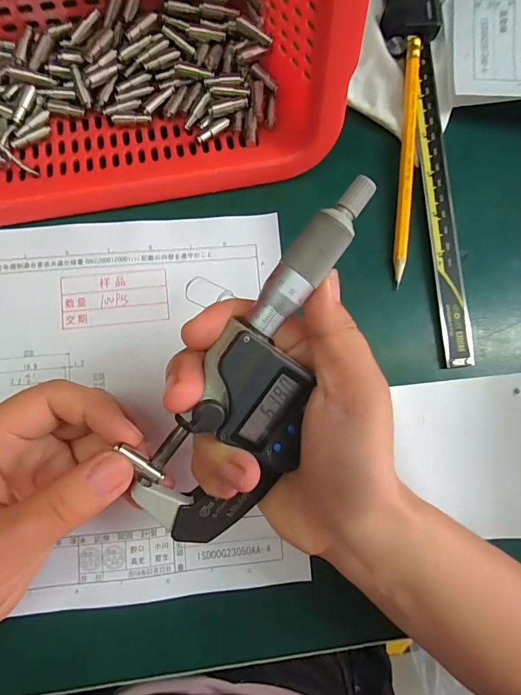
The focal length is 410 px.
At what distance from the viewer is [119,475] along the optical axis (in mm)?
156

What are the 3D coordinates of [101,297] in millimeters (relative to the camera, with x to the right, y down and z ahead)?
(-93, -29, 237)

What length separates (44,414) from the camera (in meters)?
0.166

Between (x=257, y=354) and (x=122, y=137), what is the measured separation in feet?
0.572

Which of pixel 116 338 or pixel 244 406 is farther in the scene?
pixel 116 338

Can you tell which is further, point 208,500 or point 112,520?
point 112,520

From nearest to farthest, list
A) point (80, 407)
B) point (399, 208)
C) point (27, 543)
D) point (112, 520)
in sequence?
point (27, 543)
point (80, 407)
point (112, 520)
point (399, 208)

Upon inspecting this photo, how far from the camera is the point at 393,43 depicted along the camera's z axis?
25.5 cm

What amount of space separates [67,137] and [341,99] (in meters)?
0.158

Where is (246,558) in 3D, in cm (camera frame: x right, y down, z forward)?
(-0.8, 11.6, 22.4)

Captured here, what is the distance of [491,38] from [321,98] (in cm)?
13.4

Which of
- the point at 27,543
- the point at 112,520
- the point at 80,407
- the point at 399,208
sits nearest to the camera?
the point at 27,543

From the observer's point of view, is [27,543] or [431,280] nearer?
[27,543]

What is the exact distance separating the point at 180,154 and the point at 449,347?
194 mm

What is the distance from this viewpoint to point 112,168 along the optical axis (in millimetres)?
234

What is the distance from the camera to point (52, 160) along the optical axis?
23.3cm

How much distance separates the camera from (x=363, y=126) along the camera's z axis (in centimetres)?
25.7

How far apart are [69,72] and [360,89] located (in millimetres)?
174

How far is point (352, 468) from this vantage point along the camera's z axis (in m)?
0.146

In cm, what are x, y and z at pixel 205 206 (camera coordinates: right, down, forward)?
(-3.3, -8.6, 24.7)

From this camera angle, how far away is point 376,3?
0.834ft

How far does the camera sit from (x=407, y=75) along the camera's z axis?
0.250m
